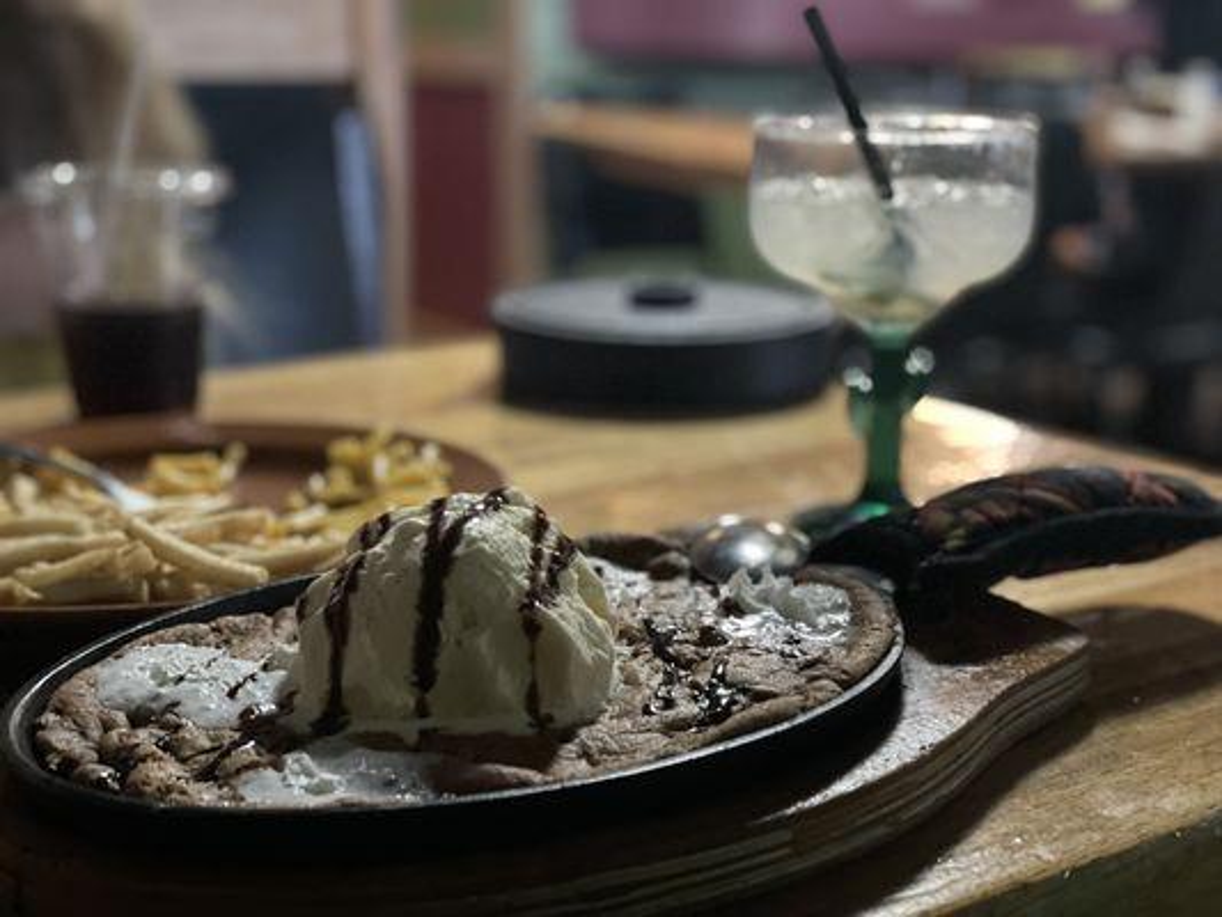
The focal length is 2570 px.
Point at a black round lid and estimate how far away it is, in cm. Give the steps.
Pixel: (661, 312)
Edges: (494, 310), (833, 315)
Span in the image = sqrt((833 - 494)^2 + (315 - 310)^2) = 339 px
Real span: about 18.3 cm
Depth = focal length * real span / span in the image = 2570 * 18.3 / 339 = 138.7 cm
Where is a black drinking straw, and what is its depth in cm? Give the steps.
Pixel: (849, 104)
Edges: (810, 8), (888, 200)
Span in the image = sqrt((888 - 810)^2 + (200 - 8)^2) = 207 px
Real span: about 8.5 cm
Depth = focal length * real span / span in the image = 2570 * 8.5 / 207 = 105.5 cm
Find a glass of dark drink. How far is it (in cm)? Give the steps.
Pixel: (127, 280)
Edges: (113, 175), (143, 411)
Span in the image = sqrt((143 - 113)^2 + (411 - 175)^2) = 238 px
Real span: about 12.0 cm
Depth = focal length * real span / span in the image = 2570 * 12.0 / 238 = 129.6 cm
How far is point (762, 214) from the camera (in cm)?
112.2
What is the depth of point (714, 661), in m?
0.875
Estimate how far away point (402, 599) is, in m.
0.846
